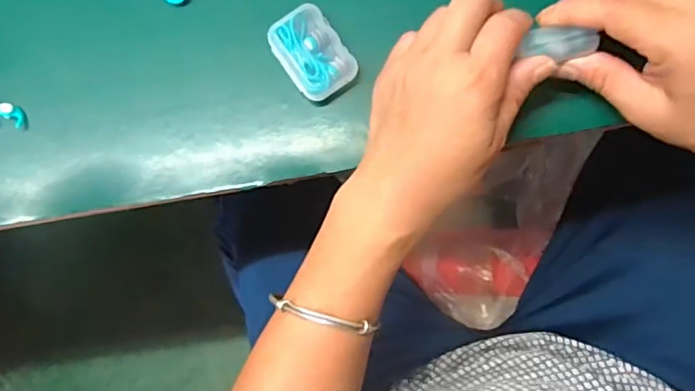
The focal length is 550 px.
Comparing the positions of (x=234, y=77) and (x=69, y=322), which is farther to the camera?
(x=69, y=322)

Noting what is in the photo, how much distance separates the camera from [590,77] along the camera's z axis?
0.30 meters

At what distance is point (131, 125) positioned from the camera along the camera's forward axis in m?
0.34

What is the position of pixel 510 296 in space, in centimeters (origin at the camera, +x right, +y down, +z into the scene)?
(15.8, 9.8, 53.9)

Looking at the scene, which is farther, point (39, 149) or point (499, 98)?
point (39, 149)

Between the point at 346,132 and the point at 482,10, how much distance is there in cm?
10.2

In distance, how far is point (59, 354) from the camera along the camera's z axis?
1079 mm

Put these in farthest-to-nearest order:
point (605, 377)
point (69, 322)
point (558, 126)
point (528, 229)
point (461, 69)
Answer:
1. point (69, 322)
2. point (528, 229)
3. point (605, 377)
4. point (558, 126)
5. point (461, 69)

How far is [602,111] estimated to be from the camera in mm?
313

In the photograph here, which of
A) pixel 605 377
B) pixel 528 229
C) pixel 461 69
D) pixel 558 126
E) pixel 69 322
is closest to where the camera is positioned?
pixel 461 69

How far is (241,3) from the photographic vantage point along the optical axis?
0.35 metres

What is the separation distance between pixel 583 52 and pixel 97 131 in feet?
0.96

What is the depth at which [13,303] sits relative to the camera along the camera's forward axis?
3.444 ft

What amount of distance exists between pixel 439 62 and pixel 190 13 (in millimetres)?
172

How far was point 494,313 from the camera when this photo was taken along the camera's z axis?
53.1 centimetres

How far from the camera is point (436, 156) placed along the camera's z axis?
10.96 inches

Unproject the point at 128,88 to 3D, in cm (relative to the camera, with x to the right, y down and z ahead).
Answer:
(-14.1, -6.9, 34.5)

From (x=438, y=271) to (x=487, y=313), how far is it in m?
0.06

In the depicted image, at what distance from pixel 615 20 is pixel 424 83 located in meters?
0.10

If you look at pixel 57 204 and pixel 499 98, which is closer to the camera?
pixel 499 98

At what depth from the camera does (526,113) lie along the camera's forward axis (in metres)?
0.32

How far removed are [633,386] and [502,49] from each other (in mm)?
269

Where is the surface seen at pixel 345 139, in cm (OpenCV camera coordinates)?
(-0.2, -3.4, 33.1)
